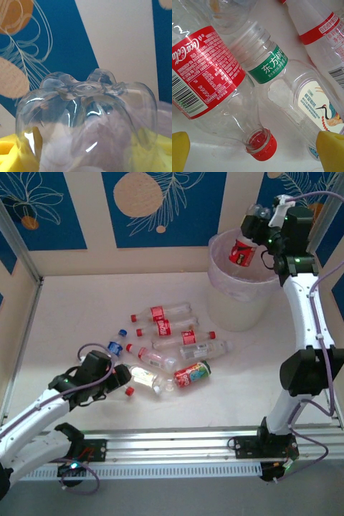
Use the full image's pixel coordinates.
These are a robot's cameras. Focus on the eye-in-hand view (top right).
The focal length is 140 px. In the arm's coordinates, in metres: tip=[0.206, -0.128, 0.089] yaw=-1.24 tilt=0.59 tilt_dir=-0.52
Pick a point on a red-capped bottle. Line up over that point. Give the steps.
Red-capped bottle: pixel (210, 79)
Spot straight below the gripper: (238, 126)
Error right in the picture ≈ -0.023 m
Error up in the picture ≈ 0.040 m
Picture right, in the arm's axes = (cos(yaw), sin(yaw)) = (cos(-1.24), sin(-1.24)) = (0.325, -0.946)
Picture up, in the arm's axes = (-sin(yaw), cos(yaw)) = (0.946, 0.325)
Move = error right × picture right + error up × picture up = -0.023 × (0.325, -0.946) + 0.040 × (0.946, 0.325) = (0.030, 0.035) m
Target = tip + move = (0.206, -0.128) + (0.030, 0.035) = (0.236, -0.093) m
Distance to move = √(0.030² + 0.035²) = 0.046 m
Lined up already (within 0.02 m)? 0.046 ≥ 0.02, so no
